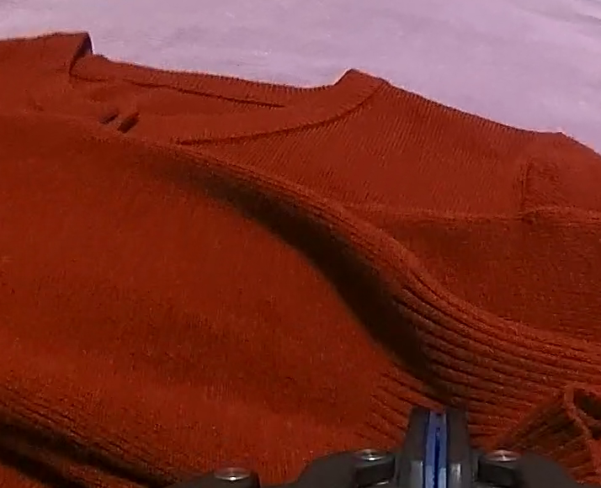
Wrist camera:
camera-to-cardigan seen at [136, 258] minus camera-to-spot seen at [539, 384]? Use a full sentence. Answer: Compared with the spot seen at [539, 384], the cardigan seen at [136, 258] is farther from the lens by 45 millimeters.
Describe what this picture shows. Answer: A rust-red knitted garment with ribbed edging lies partly folded on a pale surface, with a dark gripper visible at the bottom edge.
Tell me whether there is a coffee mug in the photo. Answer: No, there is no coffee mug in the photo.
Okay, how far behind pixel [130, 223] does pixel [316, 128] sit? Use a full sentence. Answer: The depth offset of pixel [316, 128] relative to pixel [130, 223] is 73 millimeters.
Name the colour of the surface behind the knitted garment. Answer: The surface is a pale pinkish-lilac.
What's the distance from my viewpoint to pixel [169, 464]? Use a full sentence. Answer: The depth of pixel [169, 464] is 131 millimeters.
